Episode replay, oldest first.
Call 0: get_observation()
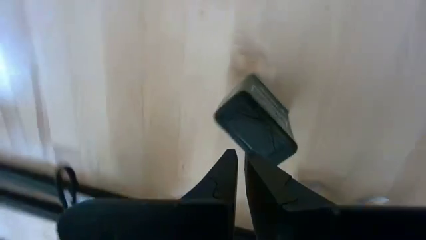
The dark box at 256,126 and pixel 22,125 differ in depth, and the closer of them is the dark box at 256,126.
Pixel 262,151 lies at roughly 148 mm from the camera.
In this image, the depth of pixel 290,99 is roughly 213 mm.
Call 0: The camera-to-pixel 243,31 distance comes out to 199 mm.
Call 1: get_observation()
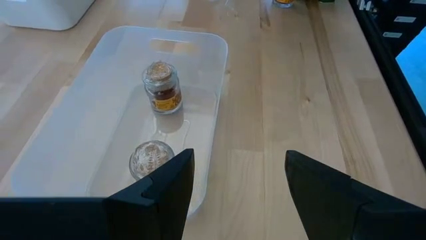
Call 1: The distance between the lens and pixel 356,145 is 261 mm.
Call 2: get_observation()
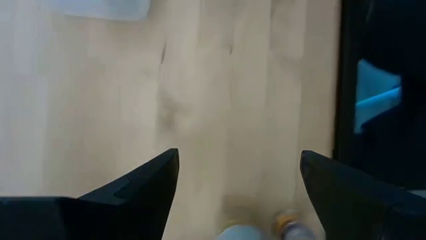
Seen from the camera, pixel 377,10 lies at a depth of 285 mm.
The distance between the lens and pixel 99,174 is 278 mm.
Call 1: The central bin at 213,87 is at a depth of 306 mm.
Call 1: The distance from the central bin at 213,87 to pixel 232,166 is 118 mm.
